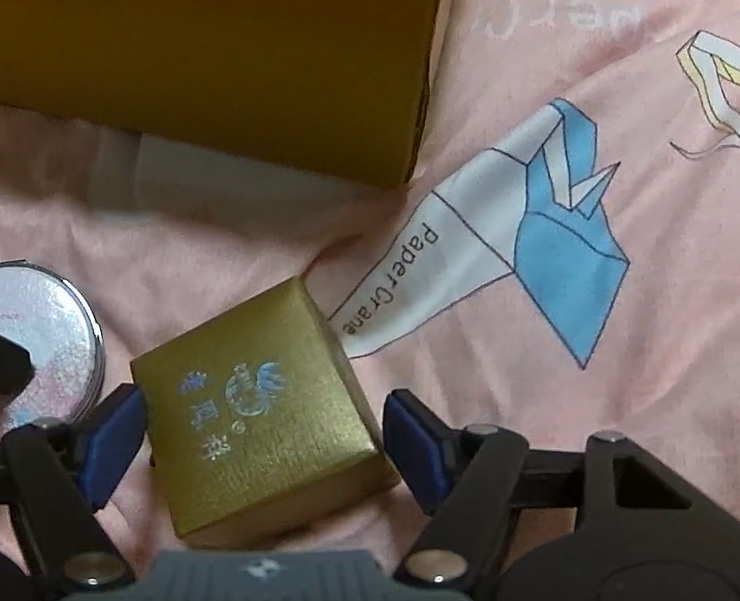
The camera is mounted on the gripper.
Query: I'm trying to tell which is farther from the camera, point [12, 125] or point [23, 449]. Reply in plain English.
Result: Point [12, 125] is farther.
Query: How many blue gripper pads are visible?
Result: There are two blue gripper pads.
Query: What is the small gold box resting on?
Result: The pink printed fabric.
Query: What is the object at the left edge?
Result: It is a round, shiny object with a silver rim and a pale patterned top, partly out of view.
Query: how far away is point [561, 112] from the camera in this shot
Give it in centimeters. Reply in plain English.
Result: Depth: 19.3 centimeters.
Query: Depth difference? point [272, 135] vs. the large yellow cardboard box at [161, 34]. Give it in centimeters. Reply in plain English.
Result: By about 3.7 centimeters.
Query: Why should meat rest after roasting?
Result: Resting lets the juices settle back into the meat so it stays moist when cut.
